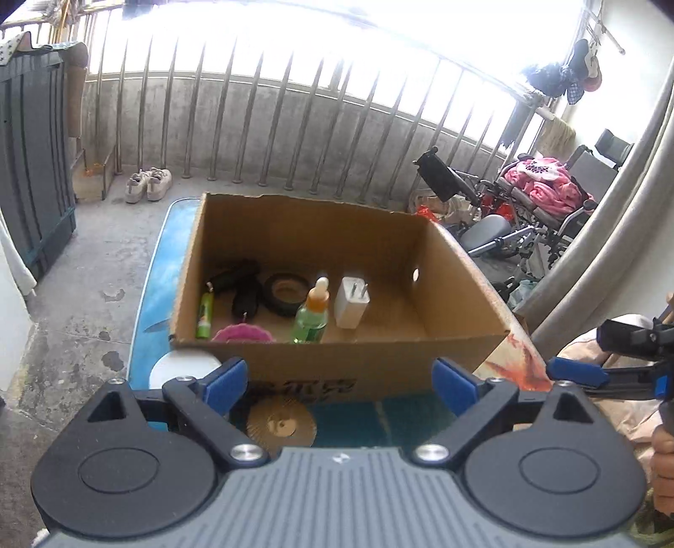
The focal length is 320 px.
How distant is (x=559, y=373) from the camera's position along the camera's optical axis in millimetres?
182

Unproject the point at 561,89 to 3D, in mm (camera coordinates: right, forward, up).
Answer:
(1085, 1010, 951)

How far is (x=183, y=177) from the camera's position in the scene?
165.2cm

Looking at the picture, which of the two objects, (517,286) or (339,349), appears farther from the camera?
(517,286)

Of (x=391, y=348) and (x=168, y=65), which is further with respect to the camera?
(x=168, y=65)

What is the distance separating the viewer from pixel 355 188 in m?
1.841

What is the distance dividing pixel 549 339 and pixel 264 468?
1.291m

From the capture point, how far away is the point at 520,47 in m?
1.242

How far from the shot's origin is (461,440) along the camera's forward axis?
0.206ft

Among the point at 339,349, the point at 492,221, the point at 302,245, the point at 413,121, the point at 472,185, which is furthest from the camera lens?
the point at 413,121

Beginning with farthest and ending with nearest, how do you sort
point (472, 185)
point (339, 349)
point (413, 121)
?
point (413, 121) > point (472, 185) > point (339, 349)

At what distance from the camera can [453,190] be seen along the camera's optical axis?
1157 mm

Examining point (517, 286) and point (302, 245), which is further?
point (517, 286)

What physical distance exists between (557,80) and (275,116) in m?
1.488

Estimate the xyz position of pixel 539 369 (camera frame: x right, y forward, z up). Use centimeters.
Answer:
(31.8, 41.2, -13.3)

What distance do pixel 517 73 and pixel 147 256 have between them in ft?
6.329

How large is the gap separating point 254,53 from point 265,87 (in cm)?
21.3

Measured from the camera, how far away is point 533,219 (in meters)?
1.176

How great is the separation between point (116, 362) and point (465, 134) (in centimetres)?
199.0

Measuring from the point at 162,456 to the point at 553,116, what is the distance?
2218 mm

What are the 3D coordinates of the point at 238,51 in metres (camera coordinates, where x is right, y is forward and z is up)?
(-0.527, 1.261, 1.229)

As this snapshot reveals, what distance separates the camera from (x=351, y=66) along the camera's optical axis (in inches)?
53.17

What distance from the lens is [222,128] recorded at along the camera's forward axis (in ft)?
5.102
